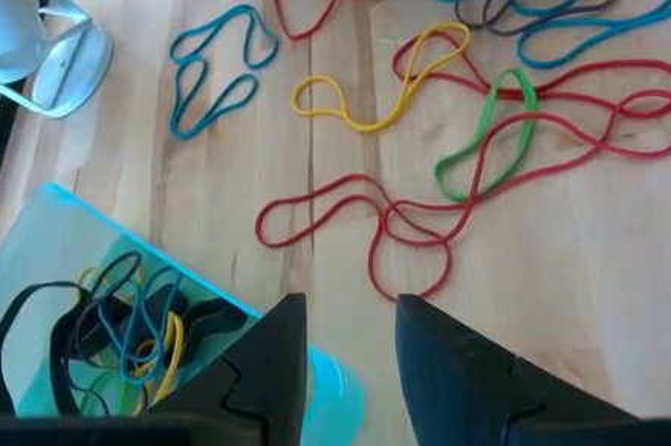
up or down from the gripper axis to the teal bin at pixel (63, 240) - down
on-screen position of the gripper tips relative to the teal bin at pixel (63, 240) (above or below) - below
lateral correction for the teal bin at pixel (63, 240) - left
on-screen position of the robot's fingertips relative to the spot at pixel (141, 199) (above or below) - below
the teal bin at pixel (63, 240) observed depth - 346 millimetres
